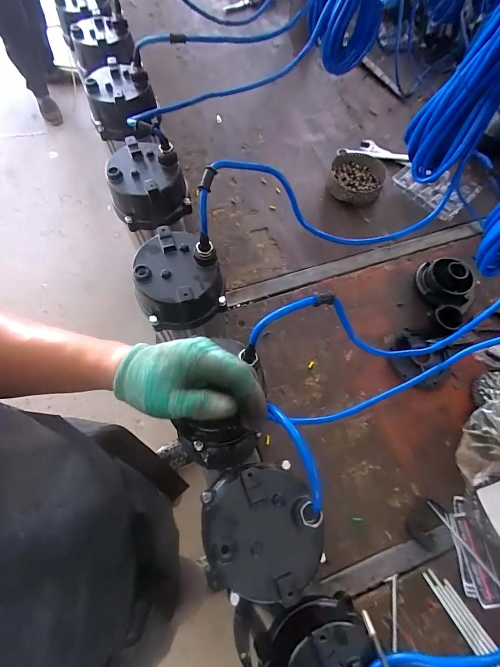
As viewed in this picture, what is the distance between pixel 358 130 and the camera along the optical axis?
34.38 inches

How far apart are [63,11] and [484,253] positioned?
0.895 meters

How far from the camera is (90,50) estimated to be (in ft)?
2.030

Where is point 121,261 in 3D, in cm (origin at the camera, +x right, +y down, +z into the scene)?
(-64.1, -35.8, 168.9)

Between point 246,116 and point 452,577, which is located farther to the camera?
point 246,116

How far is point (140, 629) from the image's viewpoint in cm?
34.5

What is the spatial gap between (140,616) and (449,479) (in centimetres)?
50.3

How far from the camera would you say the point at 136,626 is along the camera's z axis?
0.342 metres

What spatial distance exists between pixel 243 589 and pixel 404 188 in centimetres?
85.2

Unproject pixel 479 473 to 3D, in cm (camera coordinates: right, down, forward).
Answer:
(38.1, 23.3, 56.4)

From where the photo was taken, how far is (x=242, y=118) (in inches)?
39.64

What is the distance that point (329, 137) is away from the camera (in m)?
0.911

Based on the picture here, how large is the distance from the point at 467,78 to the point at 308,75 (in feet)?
2.613

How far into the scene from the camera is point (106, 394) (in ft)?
1.898

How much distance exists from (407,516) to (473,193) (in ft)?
2.381

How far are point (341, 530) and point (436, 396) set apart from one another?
11.59 inches

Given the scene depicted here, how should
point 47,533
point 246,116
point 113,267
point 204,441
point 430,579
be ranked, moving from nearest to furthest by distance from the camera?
1. point 47,533
2. point 204,441
3. point 430,579
4. point 246,116
5. point 113,267

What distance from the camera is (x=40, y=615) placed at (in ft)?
0.708

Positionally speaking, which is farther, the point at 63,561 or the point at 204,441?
the point at 204,441

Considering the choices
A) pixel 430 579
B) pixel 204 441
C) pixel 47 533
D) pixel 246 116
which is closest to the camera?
pixel 47 533

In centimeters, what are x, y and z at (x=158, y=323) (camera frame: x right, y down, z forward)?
(-12.2, -1.4, 45.4)

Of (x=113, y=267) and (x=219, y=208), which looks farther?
(x=113, y=267)

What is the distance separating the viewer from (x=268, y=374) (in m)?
0.635
